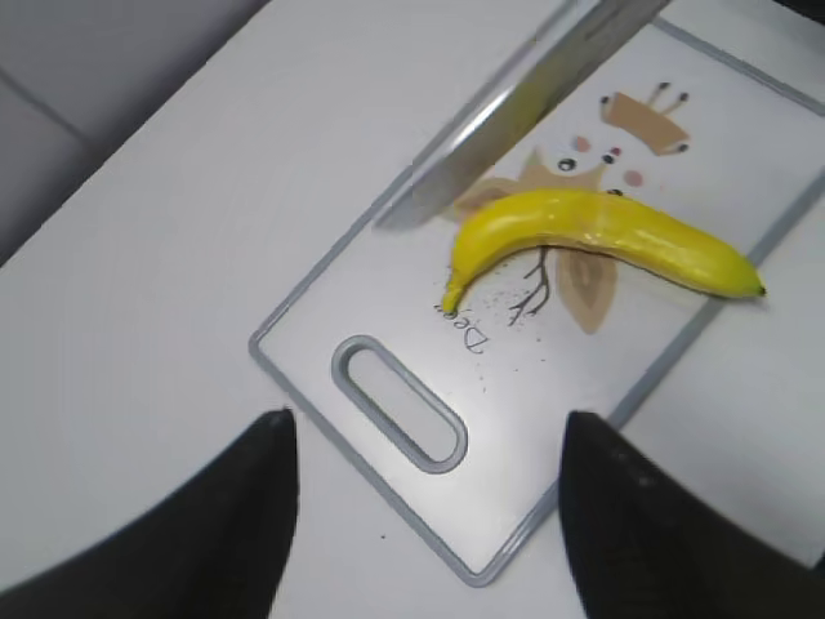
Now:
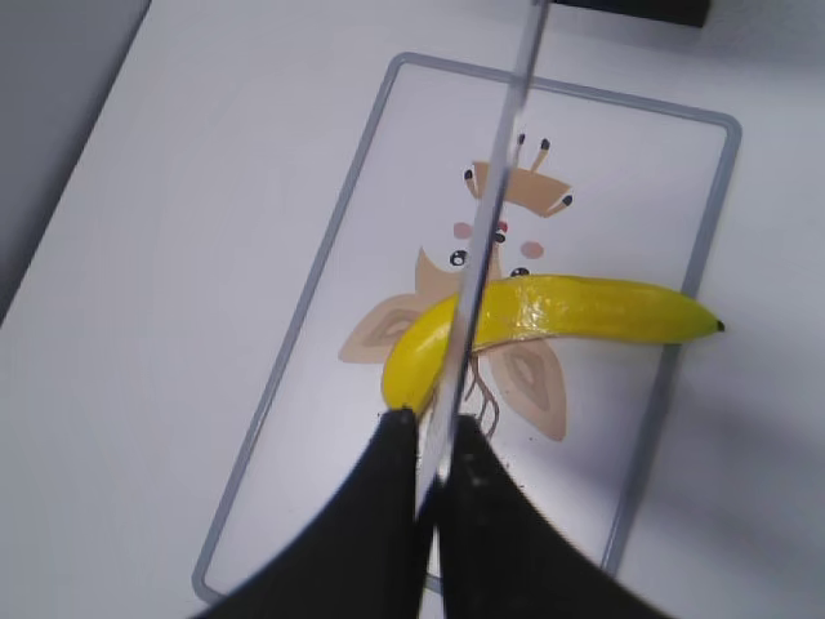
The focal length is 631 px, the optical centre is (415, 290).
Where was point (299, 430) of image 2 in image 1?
[378, 255]
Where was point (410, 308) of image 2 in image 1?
[505, 191]
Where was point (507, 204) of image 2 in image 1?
[627, 134]
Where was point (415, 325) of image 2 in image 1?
[510, 197]
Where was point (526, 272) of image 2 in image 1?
[619, 194]
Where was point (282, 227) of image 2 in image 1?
[428, 92]
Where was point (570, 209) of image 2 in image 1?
[683, 156]
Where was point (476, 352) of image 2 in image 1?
[549, 246]
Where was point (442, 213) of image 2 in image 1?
[568, 123]
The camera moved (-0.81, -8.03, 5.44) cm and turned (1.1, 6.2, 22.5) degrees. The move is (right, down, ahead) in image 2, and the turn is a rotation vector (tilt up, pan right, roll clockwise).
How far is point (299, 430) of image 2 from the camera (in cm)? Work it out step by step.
In image 1: (378, 255)
Lens distortion: small
Without the rotation = (378, 255) rotated by (-1.1, -6.2, -22.5) degrees = (302, 297)
Shift in y = 297 − 430 = -133 px
Pixels from centre = 297 − 290 = 7 px
Depth = (focal length × move down − pixels from centre × move ahead) ÷ shift = (631 × (-8.03) − 7 × 5.44) ÷ (-133) = (-5066.93 − 38.08) ÷ (-133) = -5105.01 ÷ (-133) = 38.4 cm
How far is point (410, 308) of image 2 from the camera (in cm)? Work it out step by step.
In image 1: (505, 191)
Lens distortion: small
Without the rotation = (505, 191) rotated by (-1.1, -6.2, -22.5) degrees = (396, 190)
Shift in y = 190 − 308 = -118 px
Pixels from centre = 190 − 290 = -100 px
Depth = (focal length × move down − pixels from centre × move ahead) ÷ shift = (631 × (-8.03) − (-100) × 5.44) ÷ (-118) = (-5066.93 − (-544)) ÷ (-118) = -4522.93 ÷ (-118) = 38.3 cm
